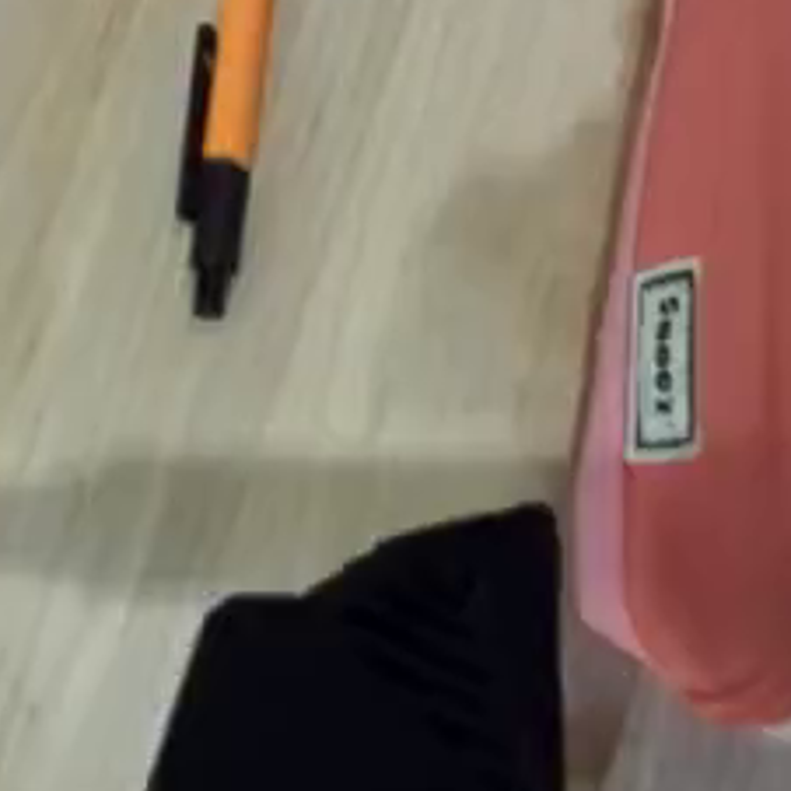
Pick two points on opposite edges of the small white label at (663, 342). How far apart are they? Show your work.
Real size ≈ 3.4 cm
Endpoints: (663, 267), (663, 460)
Apparent size = 460 − 267 = 193 px
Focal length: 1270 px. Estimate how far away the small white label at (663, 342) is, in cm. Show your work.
Depth = focal length × real size / apparent size = 1270 × 3.4 / 193 = 22.4 cm
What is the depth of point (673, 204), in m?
0.226
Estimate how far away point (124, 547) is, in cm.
26.4
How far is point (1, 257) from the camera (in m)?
0.269
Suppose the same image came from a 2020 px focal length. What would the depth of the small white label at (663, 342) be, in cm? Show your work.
Depth = focal length × real size / apparent size = 2020 × 3.4 / 193 = 35.6 cm
